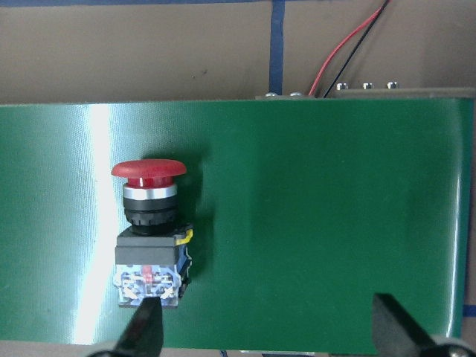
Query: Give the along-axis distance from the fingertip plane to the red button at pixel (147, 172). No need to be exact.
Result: 3 cm
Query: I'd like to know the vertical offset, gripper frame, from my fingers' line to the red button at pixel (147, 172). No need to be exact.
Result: 6 cm up
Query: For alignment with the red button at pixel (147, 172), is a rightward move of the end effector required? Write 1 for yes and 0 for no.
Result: 0
